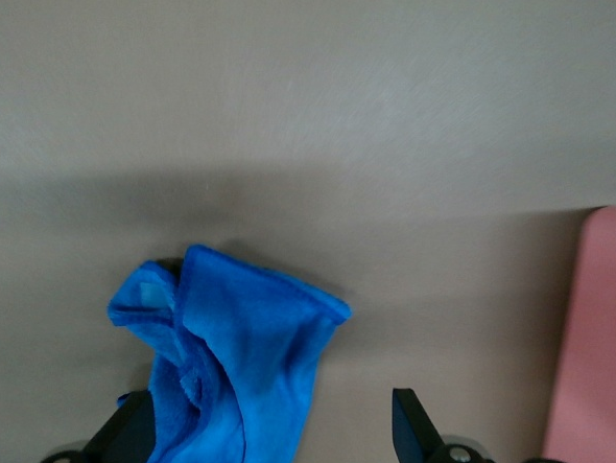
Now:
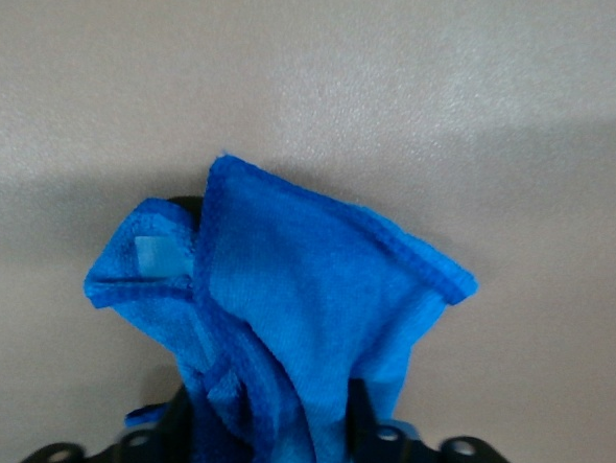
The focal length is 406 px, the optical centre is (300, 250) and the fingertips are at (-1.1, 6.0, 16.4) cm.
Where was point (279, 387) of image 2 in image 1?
[220, 379]
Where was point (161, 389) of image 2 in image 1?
[143, 380]
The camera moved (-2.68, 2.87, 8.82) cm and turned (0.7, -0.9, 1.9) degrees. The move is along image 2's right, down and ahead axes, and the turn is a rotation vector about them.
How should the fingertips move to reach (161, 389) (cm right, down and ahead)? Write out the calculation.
In image 1: (143, 380)
Lens distortion: small
Without the rotation = (143, 380) rotated by (-0.7, 0.9, -1.9) degrees = (154, 390)
Shift in x = 154 - 161 = -7 px, too small to triangulate
Depth ≈ 14.9 cm
Right of the camera = (x - centre x) * depth / focal length = (161 - 300) * 14.9 / 406 = -5.1 cm
Down from the camera = (y - centre y) * depth / focal length = (389 - 250) * 14.9 / 406 = 5.1 cm
Offset = (right, down, depth) - fingertips = (-5.1, 5.1, 14.9) - (-1.1, 6.0, 16.4) = (-4.0, -0.9, -1.5) cm
Between the fingers? maybe
